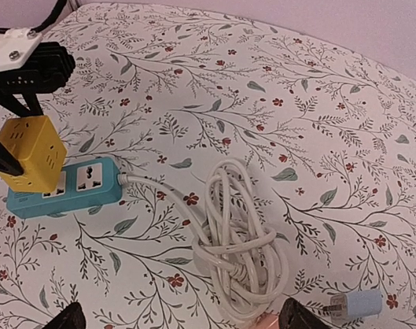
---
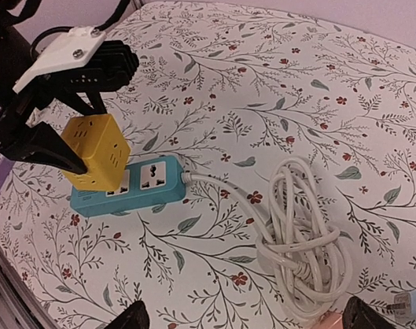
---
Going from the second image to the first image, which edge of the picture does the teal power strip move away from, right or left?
right
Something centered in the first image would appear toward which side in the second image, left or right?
right
